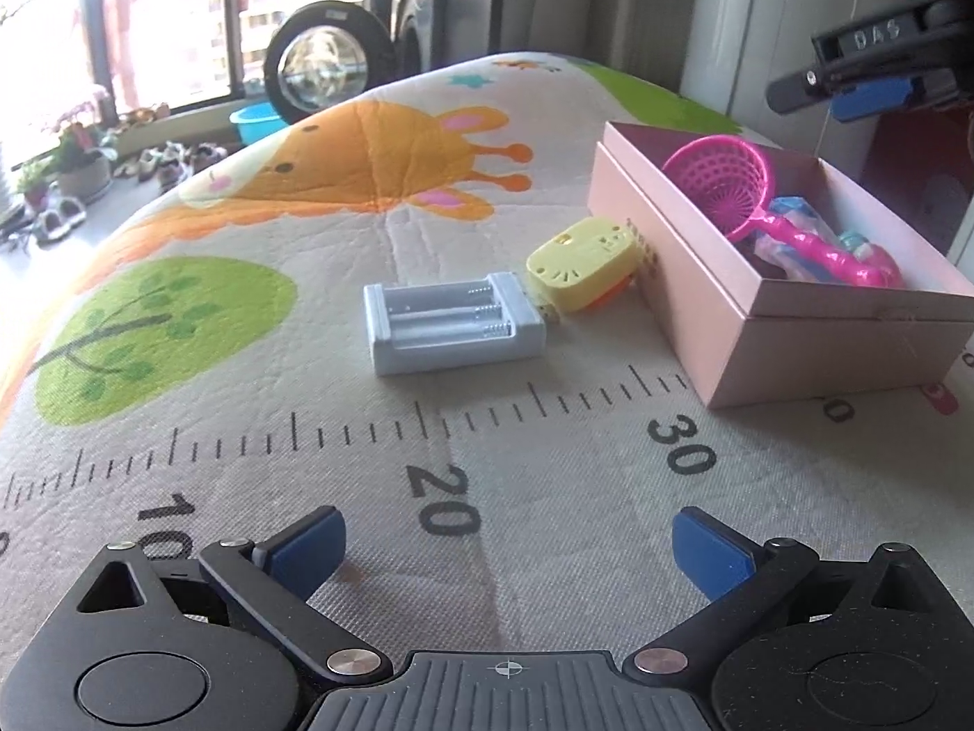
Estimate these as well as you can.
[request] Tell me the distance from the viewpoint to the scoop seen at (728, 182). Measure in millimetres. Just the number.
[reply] 272
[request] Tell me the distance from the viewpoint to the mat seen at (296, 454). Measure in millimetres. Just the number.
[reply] 184
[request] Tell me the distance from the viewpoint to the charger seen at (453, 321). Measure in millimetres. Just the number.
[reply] 231
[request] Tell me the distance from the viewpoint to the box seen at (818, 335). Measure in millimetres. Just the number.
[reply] 202
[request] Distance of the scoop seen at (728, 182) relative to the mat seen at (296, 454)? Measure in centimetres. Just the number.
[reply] 27.0
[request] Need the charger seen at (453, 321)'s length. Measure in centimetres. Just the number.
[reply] 7.6
